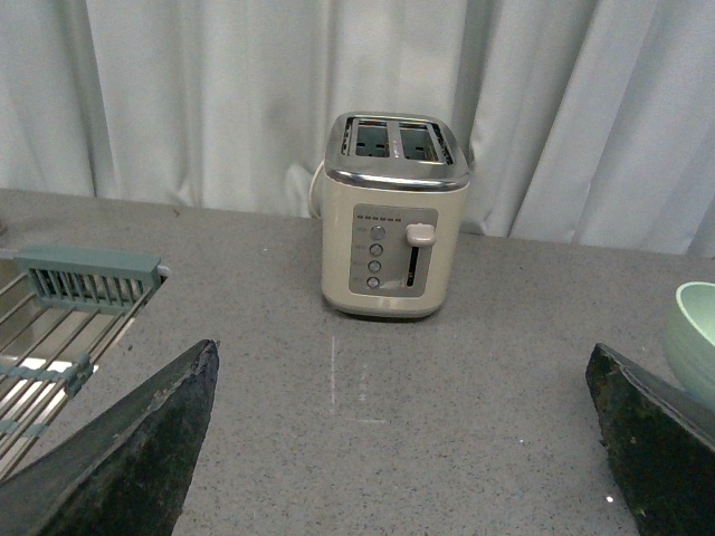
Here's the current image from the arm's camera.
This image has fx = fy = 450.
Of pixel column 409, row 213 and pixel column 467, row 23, pixel column 409, row 213 is lower.
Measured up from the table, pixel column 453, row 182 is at 0.183 m.
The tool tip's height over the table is 0.267 m.
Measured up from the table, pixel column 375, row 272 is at 0.079 m.
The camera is 0.337 m above the table.
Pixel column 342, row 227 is 0.128 m above the table.
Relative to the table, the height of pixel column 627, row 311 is 0.000 m.
